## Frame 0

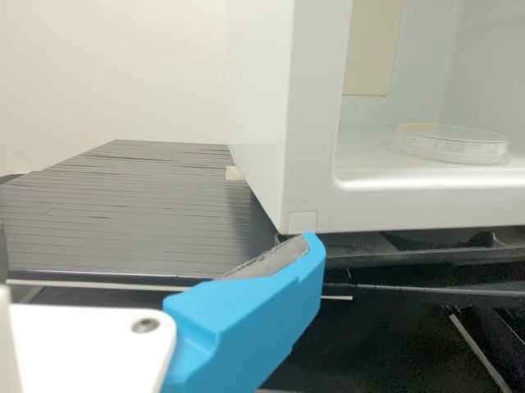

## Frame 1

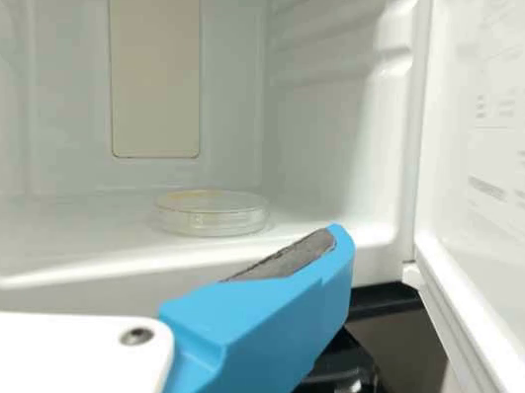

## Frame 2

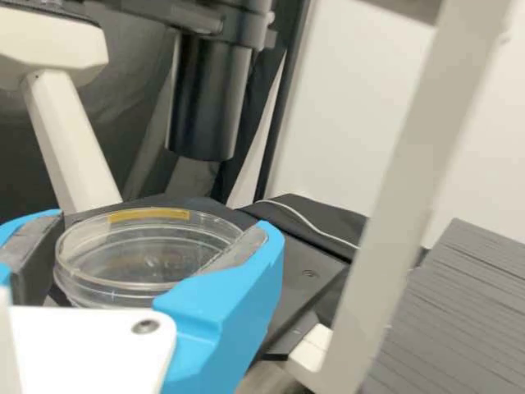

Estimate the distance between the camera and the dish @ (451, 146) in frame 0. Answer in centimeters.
approximately 30.2 centimetres

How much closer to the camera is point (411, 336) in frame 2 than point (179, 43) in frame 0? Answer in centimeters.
67.7 centimetres

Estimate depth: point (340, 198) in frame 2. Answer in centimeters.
approximately 102.5 centimetres

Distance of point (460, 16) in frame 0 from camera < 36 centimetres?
no

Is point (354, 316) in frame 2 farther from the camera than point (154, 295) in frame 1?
no

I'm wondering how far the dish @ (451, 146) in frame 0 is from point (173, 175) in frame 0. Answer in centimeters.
approximately 35.1 centimetres

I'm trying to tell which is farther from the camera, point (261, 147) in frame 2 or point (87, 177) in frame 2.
point (261, 147) in frame 2

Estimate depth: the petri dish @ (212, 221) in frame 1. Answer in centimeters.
approximately 32.5 centimetres

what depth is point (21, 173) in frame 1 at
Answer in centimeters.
approximately 45.9 centimetres

